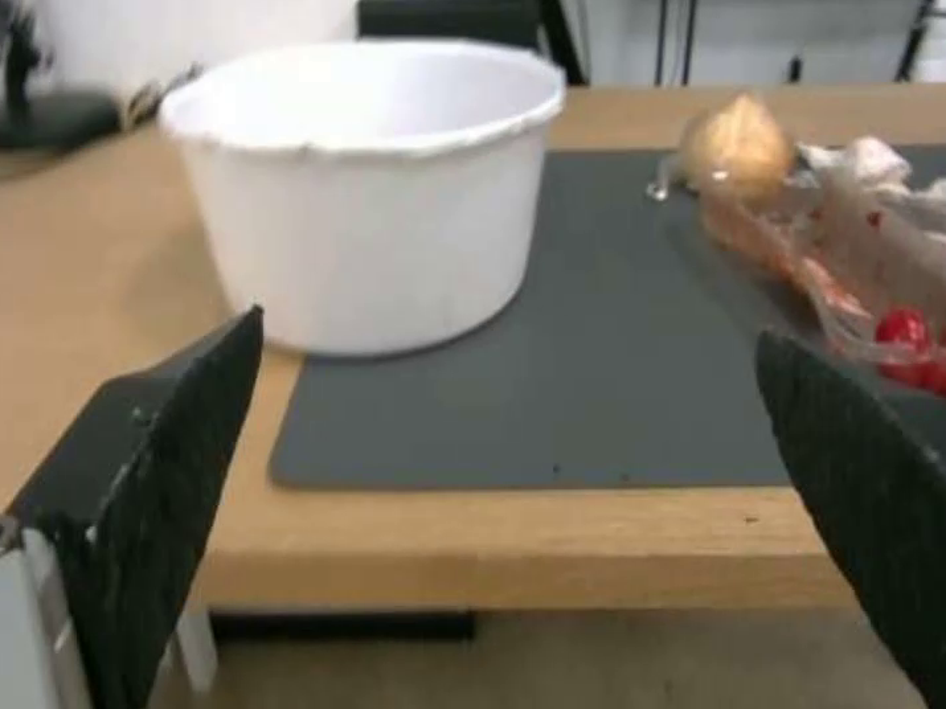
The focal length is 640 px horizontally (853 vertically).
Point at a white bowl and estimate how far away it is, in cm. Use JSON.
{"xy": [367, 189], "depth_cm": 30.3}
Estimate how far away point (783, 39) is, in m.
2.877
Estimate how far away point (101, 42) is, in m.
0.829
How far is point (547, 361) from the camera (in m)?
0.341
